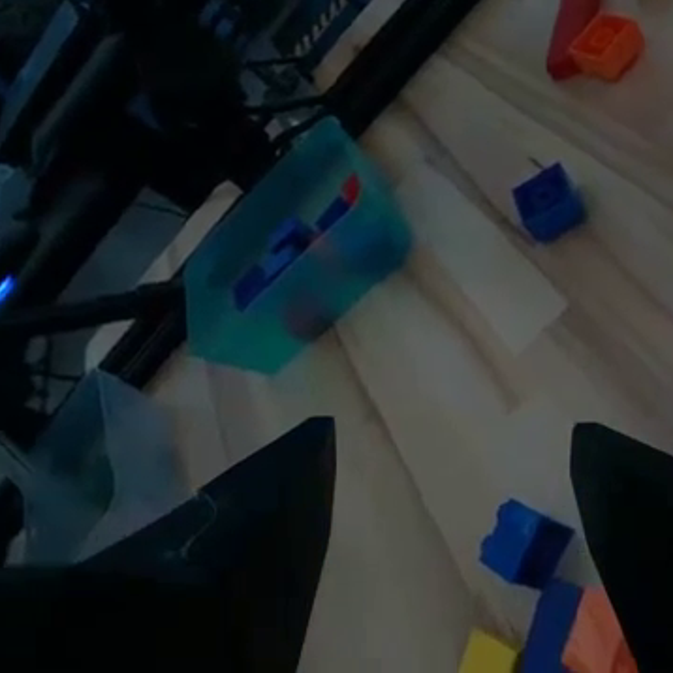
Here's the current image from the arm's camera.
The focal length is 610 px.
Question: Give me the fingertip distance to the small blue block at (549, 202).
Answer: Around 27.1 cm

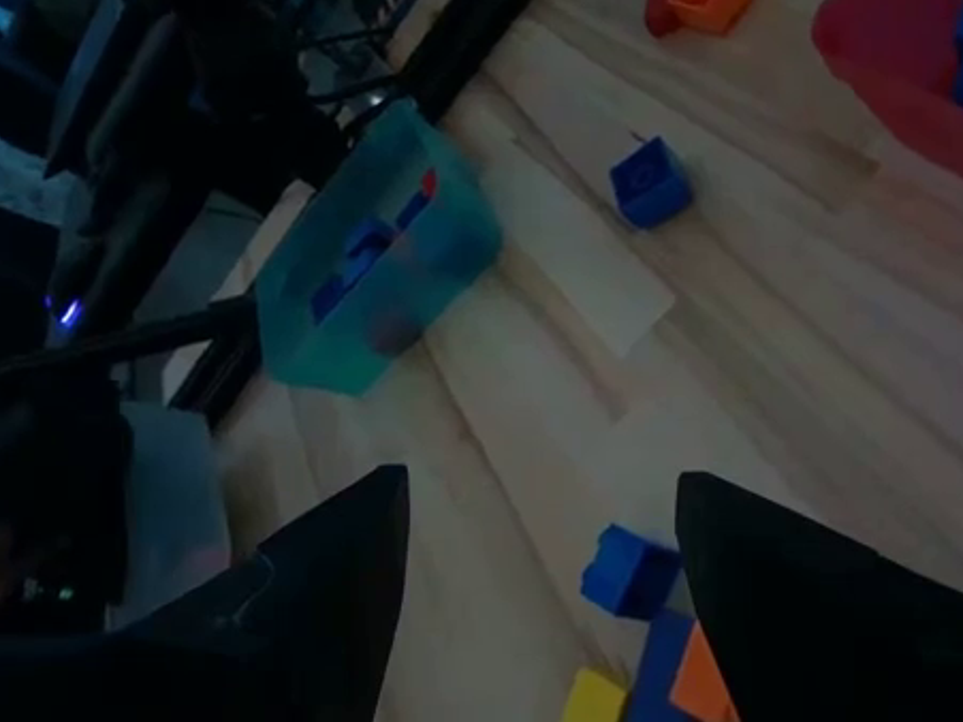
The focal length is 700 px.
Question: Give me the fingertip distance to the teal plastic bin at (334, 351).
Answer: Around 37.1 cm

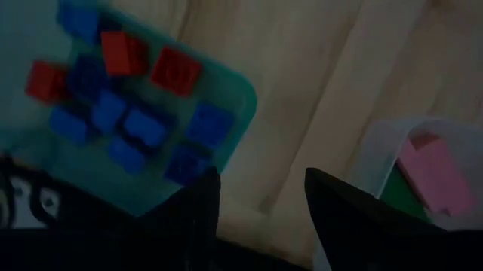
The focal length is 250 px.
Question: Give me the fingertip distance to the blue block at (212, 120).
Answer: Around 10.8 cm

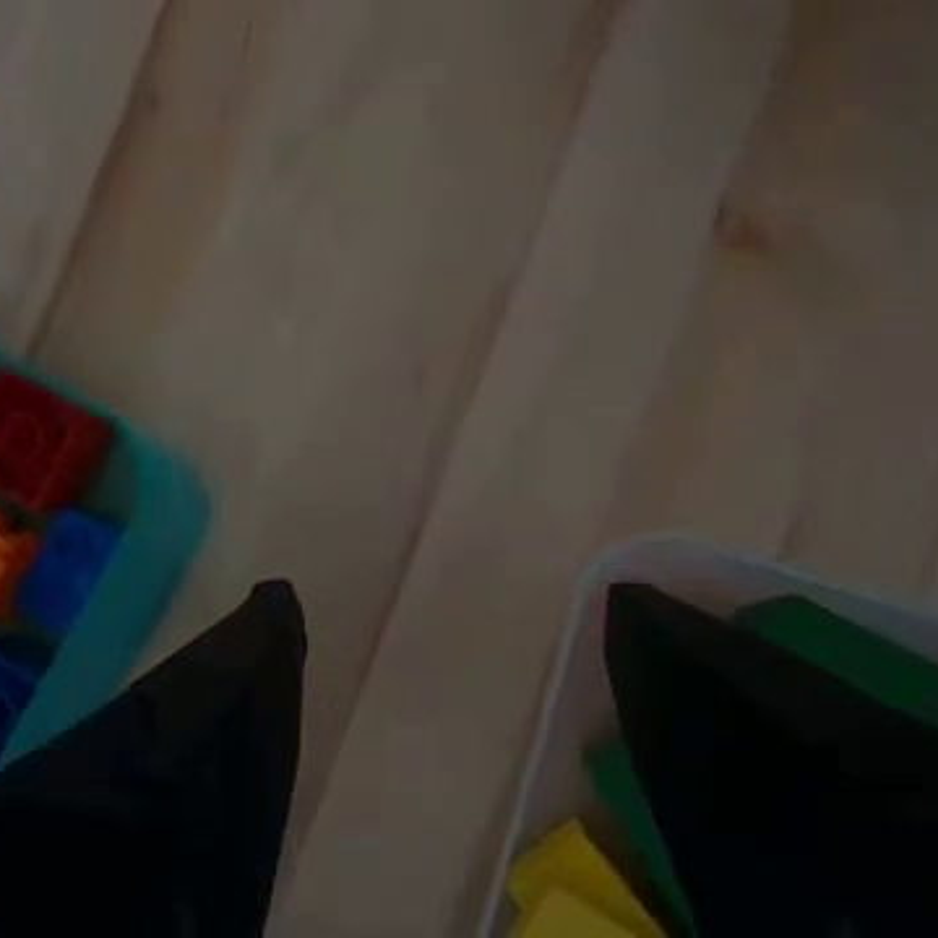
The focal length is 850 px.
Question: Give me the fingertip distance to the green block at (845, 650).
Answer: Around 15.5 cm

